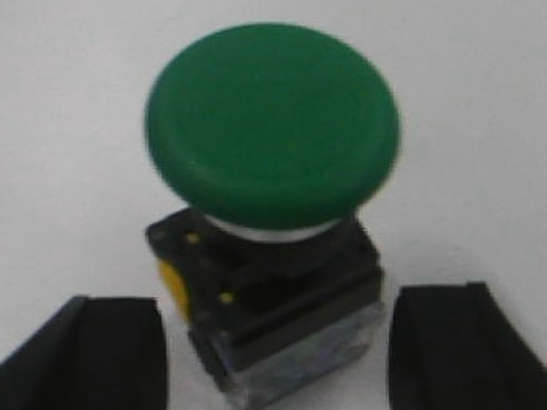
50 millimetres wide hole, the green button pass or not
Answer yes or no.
Yes
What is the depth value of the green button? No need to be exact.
It's roughly 112 millimetres from the lens.
